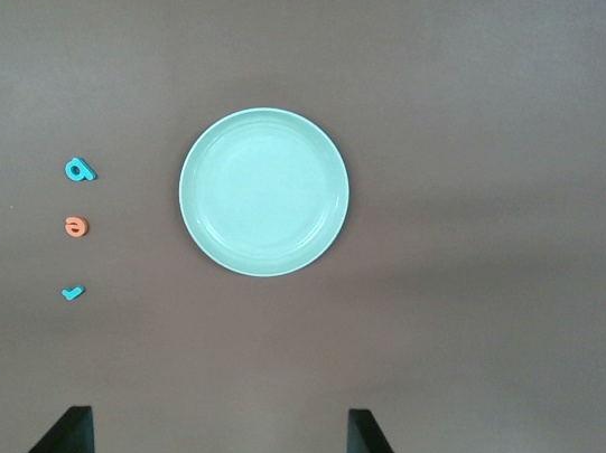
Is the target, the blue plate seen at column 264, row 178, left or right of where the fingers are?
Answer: right
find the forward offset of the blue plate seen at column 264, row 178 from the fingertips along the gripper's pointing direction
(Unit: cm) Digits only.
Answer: 37.5
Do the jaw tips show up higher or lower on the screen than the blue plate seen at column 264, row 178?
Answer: lower
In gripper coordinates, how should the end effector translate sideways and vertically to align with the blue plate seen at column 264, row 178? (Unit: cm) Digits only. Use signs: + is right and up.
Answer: [2.8, 11.7]
